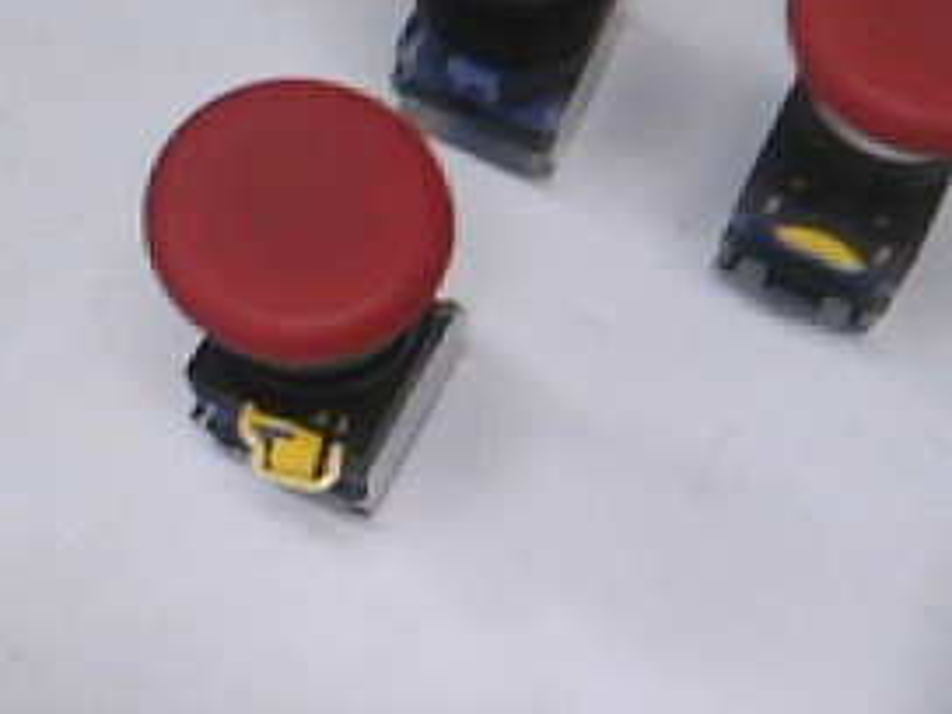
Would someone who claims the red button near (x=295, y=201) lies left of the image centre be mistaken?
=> No
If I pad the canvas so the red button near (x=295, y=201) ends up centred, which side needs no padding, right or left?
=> Right
